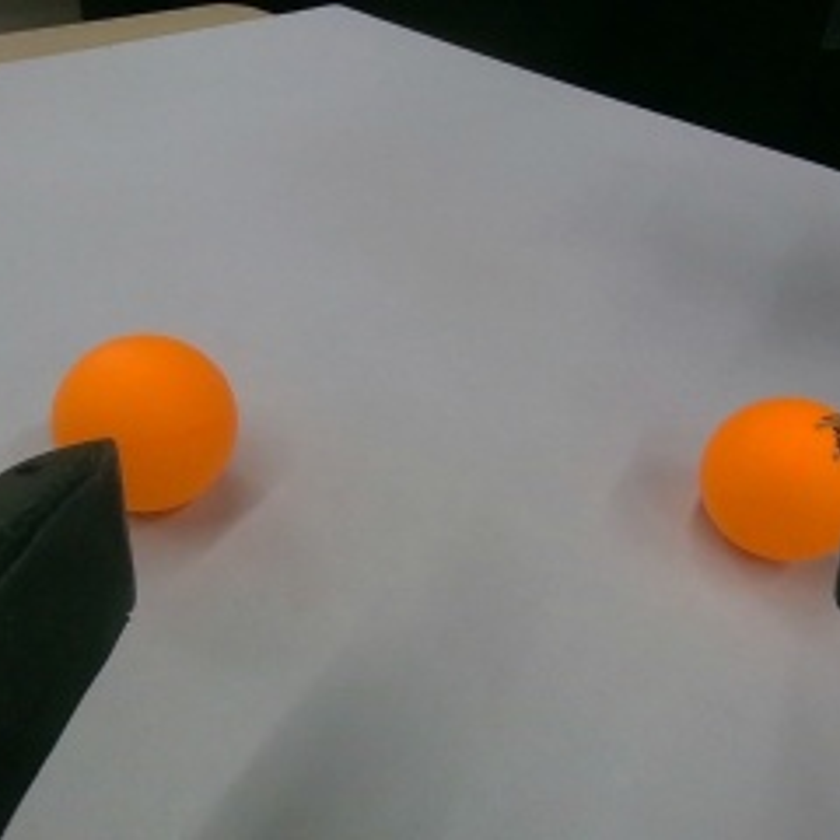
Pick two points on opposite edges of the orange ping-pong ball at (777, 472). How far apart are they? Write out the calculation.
Real span ≈ 3.9 cm
Edges: (760, 558), (794, 397)
Apparent span = √((794 - 760)² + (558 - 397)²) = 165 px
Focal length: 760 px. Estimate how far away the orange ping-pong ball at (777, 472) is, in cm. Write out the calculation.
Distance = focal length × real span / apparent span = 760 × 3.9 / 165 = 18.0 cm
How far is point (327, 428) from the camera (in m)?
0.209
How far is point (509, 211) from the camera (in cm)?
33.0
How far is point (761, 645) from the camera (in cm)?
17.7
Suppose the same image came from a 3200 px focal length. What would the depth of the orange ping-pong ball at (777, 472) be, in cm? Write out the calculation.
Distance = focal length × real span / apparent span = 3200 × 3.9 / 165 = 75.6 cm
